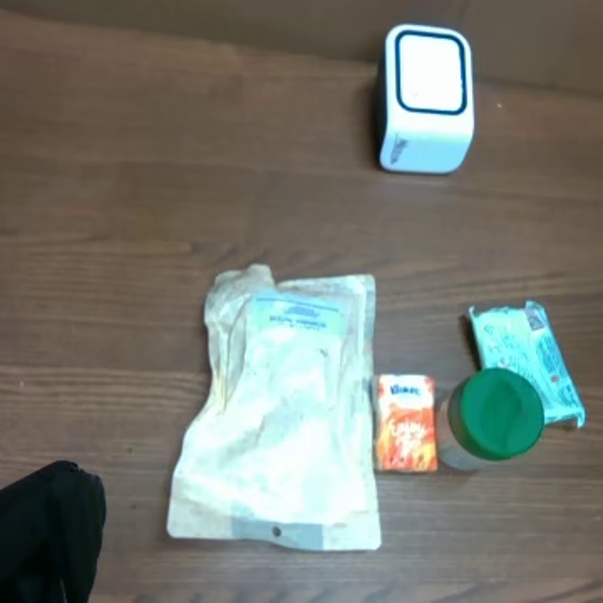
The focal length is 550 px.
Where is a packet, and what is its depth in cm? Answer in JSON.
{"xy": [404, 391], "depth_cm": 44.2}
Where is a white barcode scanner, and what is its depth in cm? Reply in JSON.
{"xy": [426, 64], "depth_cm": 52.9}
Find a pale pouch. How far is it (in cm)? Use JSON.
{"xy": [273, 483], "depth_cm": 40.3}
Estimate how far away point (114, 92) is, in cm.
54.2
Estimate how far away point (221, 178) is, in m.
0.53
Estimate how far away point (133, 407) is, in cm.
42.7
